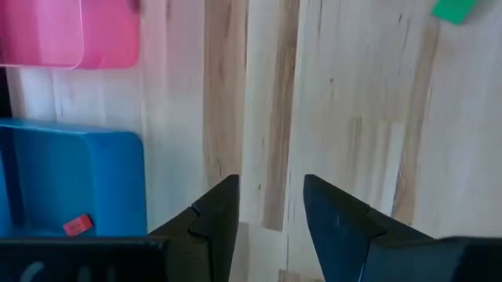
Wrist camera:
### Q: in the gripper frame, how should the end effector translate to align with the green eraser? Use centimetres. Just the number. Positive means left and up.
(-12.4, +8.0)

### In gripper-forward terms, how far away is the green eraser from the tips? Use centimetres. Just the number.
9.2

